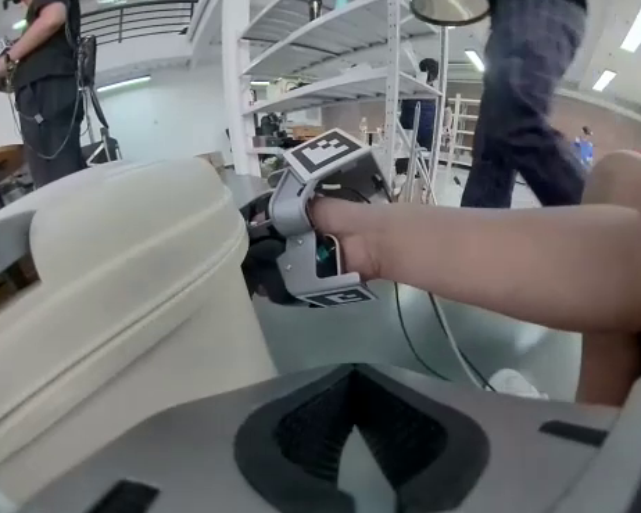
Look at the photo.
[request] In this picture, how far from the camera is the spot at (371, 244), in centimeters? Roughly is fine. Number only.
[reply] 17
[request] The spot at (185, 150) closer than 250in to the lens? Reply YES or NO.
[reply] YES
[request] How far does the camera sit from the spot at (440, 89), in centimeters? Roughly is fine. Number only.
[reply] 100
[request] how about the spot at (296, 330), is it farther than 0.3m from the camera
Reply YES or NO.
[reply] YES
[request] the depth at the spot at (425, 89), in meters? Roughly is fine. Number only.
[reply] 0.97
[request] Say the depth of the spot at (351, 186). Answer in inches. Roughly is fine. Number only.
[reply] 8
